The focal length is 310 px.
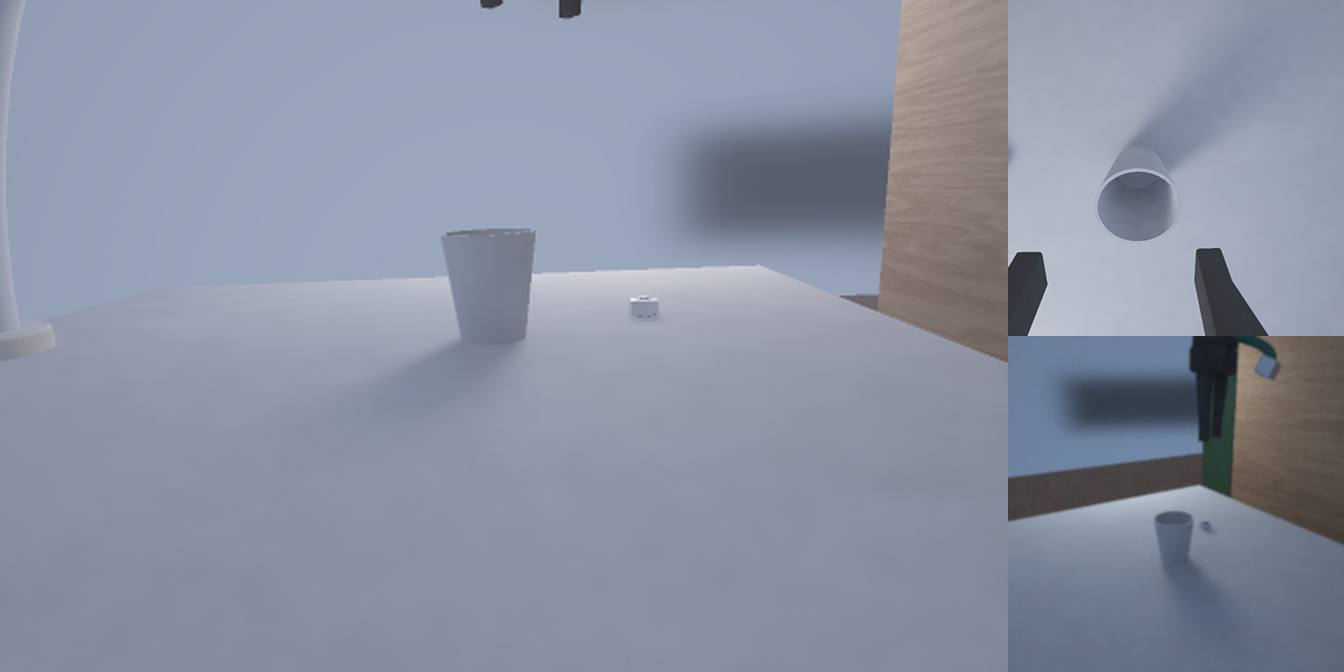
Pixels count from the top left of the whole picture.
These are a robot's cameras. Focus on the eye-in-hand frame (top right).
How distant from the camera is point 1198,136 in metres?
0.353

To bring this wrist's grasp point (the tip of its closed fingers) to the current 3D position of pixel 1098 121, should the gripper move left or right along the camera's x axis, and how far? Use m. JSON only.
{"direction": "left", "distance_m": 0.063}

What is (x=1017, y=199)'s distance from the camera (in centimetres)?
35.9

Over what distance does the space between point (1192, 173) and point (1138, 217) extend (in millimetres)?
88

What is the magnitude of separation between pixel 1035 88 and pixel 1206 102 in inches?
7.02

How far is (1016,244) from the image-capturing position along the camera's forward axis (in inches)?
15.11

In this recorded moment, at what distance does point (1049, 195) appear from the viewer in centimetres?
36.2

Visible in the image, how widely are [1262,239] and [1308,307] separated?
158 mm

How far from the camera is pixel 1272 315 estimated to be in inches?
19.13

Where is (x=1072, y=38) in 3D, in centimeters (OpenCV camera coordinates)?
(-10.0, -12.6, 29.7)

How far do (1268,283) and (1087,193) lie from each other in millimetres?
288

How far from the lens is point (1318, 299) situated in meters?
0.482

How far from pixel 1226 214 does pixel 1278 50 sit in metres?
0.197

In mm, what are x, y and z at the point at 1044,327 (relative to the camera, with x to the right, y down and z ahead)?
(-192, 233, 447)

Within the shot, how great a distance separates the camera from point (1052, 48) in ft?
0.977

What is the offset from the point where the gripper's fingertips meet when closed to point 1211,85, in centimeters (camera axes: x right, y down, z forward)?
(5.7, -12.3, 21.8)

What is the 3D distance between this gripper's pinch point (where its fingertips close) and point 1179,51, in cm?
25.3

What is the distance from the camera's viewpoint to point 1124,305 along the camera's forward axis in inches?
17.52

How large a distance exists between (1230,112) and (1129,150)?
11.8 centimetres

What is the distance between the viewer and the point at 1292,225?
1.375 ft

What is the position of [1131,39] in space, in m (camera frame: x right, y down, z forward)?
(-0.044, -0.126, 0.304)
